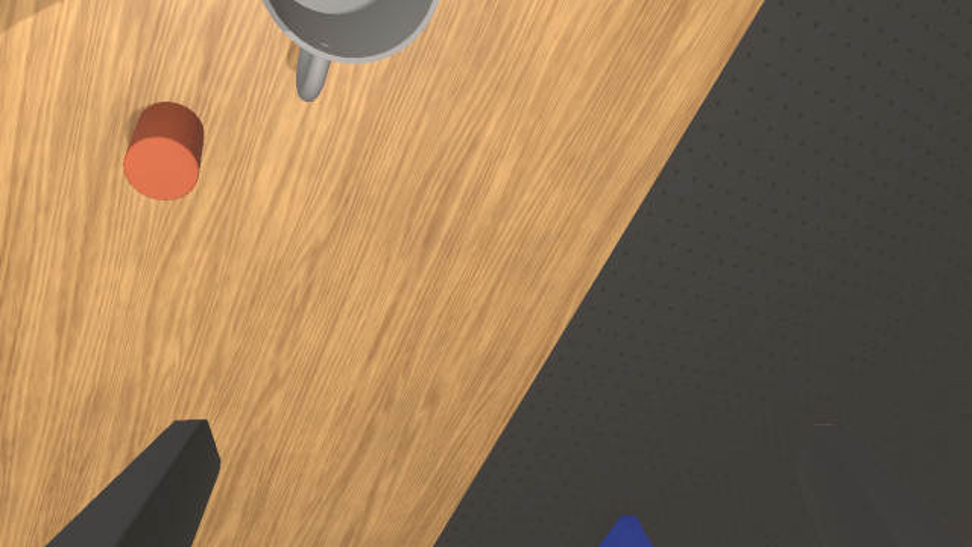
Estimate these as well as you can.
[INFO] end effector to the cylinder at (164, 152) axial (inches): 11.3
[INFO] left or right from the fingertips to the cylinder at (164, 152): left
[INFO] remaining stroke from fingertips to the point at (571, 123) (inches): 17.0
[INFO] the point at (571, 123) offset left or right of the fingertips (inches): right 2.1
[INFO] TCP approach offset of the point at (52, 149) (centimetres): 32.2
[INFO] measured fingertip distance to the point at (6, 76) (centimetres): 43.4
